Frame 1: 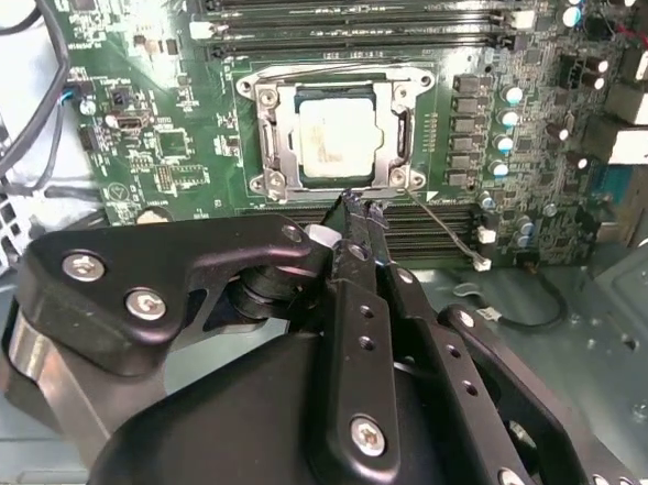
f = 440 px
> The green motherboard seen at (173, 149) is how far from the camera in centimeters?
approx. 24.8 centimetres
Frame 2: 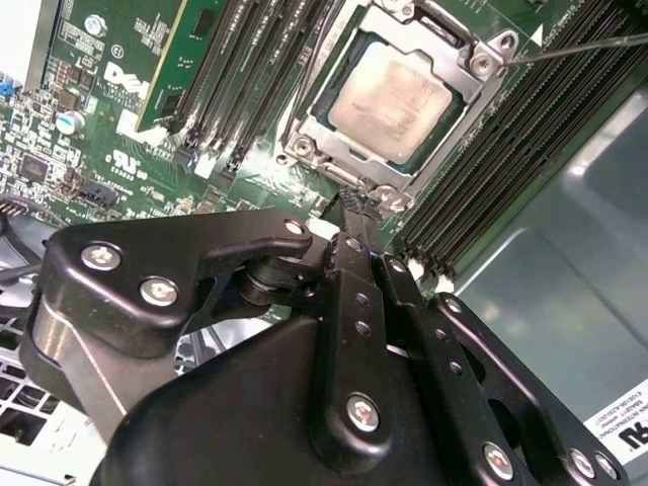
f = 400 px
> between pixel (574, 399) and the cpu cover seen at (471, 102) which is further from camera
the cpu cover seen at (471, 102)
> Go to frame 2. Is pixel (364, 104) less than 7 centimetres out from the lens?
no
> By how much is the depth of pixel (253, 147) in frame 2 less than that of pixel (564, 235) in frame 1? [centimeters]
8.4 centimetres
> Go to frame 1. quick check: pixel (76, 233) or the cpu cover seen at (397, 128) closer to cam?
pixel (76, 233)
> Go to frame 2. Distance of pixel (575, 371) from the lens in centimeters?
approx. 14.5 centimetres
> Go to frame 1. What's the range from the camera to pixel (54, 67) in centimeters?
approx. 23.8 centimetres
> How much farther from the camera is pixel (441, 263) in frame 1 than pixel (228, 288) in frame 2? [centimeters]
17.6 centimetres
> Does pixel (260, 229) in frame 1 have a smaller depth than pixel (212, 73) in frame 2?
yes
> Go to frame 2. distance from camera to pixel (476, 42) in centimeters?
approx. 16.3 centimetres
